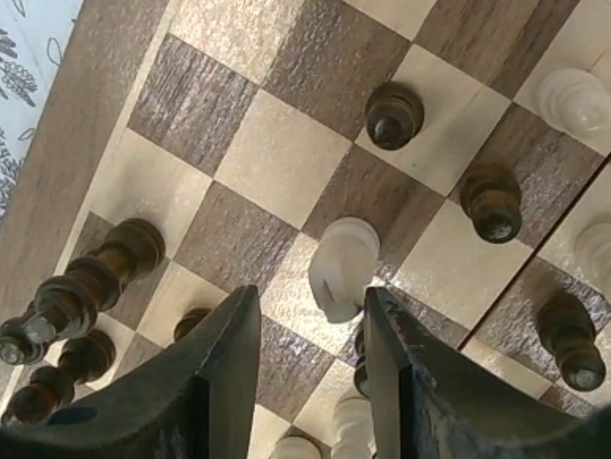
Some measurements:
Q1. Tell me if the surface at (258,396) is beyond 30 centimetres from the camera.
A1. Nope.

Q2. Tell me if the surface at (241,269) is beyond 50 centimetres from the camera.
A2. Nope.

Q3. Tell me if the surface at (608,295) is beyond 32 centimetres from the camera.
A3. Nope.

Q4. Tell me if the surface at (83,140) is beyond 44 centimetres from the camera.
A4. Nope.

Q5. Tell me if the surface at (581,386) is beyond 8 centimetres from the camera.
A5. Yep.

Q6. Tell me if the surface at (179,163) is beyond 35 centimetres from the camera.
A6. Nope.

